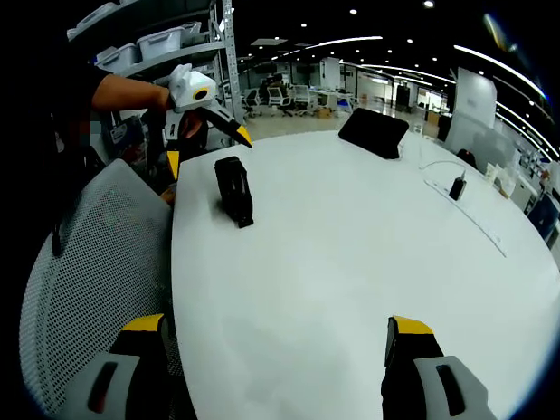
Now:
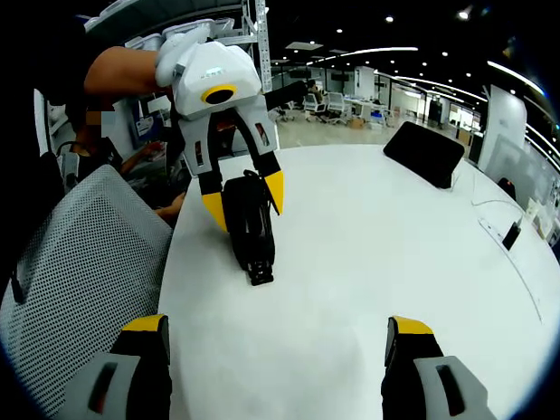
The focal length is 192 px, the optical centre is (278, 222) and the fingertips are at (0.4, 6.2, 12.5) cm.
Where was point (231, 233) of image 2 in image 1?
[222, 196]
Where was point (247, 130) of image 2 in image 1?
[225, 123]
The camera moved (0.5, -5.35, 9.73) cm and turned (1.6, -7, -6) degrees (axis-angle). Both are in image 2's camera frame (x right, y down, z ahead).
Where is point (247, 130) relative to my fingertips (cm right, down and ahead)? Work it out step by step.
Same point in image 1: (225, 123)
Lens distortion: too large to triangulate
Depth by eye ≈ 17.8 cm
Right of the camera ≈ -3.1 cm
Down from the camera ≈ -9.4 cm
From the fingertips = (right, down, depth) - fingertips = (-3.1, -9.4, 17.8) - (0.4, 6.2, 12.5) = (-3.5, -15.6, 5.3) cm
Is that point where the fingertips would close? no
